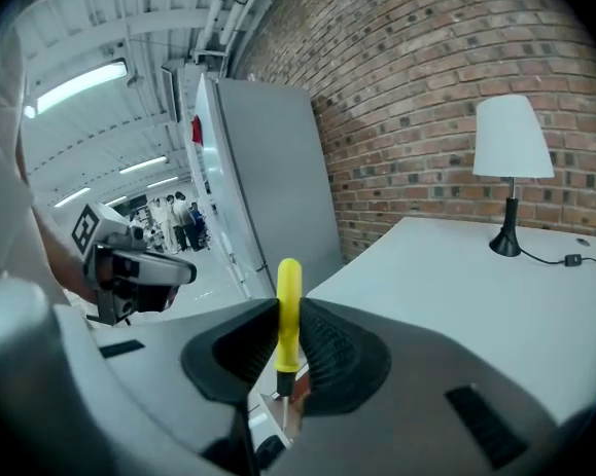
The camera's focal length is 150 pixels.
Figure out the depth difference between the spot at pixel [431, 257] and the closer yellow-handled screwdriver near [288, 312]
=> 24.0cm.
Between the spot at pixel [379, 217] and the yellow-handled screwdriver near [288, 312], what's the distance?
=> 79.6cm.
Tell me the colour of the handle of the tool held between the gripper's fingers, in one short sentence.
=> The handle is yellow.
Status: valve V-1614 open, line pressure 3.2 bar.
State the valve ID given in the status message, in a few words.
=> Valve V-1614
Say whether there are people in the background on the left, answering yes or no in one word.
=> Yes
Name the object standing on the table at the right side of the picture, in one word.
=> Lamp
